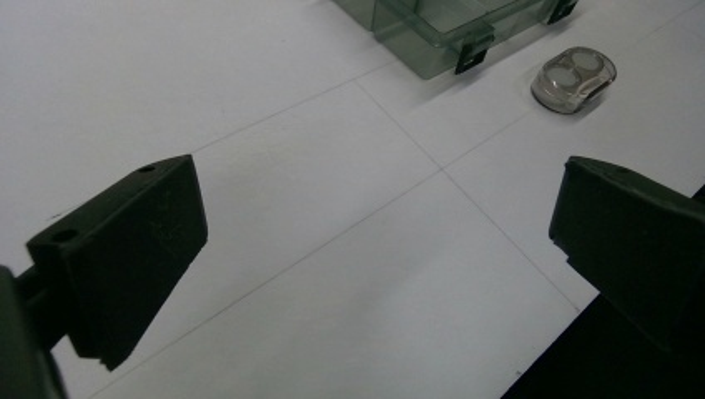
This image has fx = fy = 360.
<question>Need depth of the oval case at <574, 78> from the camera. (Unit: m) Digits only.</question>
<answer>0.253</answer>
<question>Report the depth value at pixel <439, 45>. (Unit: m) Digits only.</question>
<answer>0.229</answer>
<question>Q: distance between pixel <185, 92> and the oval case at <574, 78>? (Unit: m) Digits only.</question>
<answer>0.268</answer>
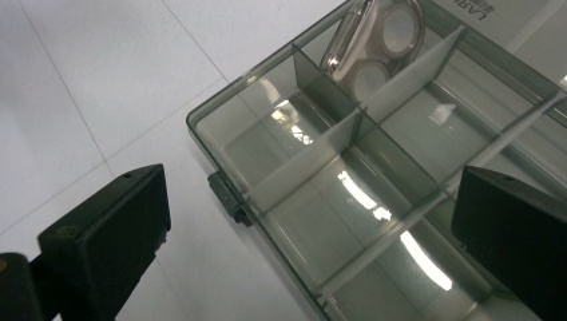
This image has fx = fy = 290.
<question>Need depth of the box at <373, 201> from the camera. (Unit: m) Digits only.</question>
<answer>0.151</answer>
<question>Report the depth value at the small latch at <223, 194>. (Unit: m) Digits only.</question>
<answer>0.129</answer>
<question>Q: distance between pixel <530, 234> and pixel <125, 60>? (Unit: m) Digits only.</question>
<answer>0.237</answer>
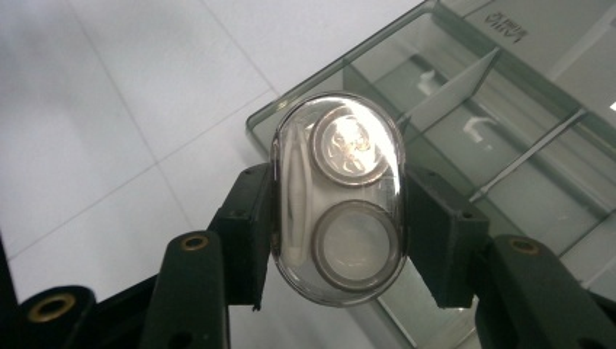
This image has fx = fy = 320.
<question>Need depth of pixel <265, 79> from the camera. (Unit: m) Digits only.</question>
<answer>0.222</answer>
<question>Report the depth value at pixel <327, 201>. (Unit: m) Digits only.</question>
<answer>0.078</answer>
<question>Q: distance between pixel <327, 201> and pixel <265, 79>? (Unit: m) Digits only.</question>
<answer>0.165</answer>
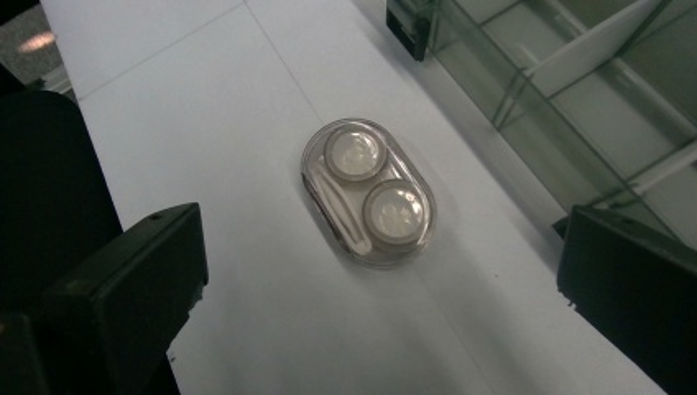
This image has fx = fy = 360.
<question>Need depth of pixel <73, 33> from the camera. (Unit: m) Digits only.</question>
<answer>0.209</answer>
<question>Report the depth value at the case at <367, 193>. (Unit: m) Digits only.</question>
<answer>0.139</answer>
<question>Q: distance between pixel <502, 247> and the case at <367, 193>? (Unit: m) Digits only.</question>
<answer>0.059</answer>
